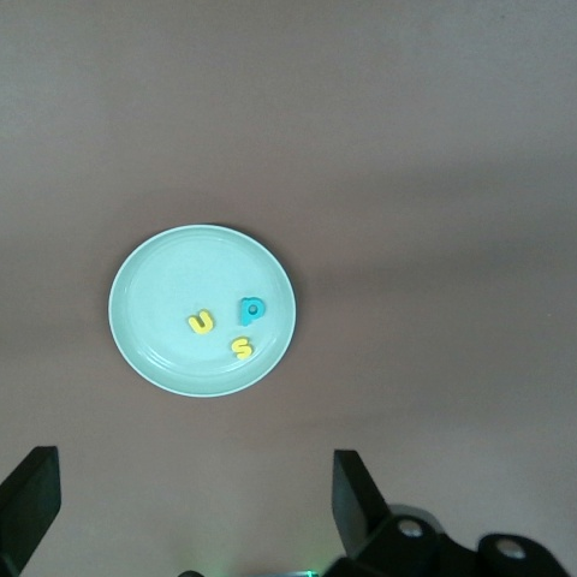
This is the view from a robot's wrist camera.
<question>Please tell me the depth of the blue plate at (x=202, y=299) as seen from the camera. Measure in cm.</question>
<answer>50.9 cm</answer>
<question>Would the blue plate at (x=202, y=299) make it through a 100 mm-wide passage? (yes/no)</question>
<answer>No</answer>
